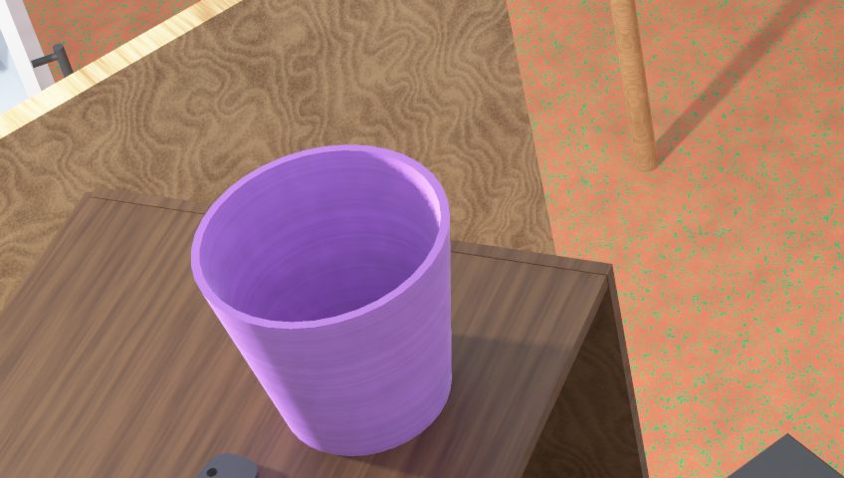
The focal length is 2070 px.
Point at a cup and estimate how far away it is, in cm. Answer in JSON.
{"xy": [329, 265], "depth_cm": 73.9}
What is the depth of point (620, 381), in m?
0.795
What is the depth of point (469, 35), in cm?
135.9
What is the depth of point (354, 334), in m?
0.659
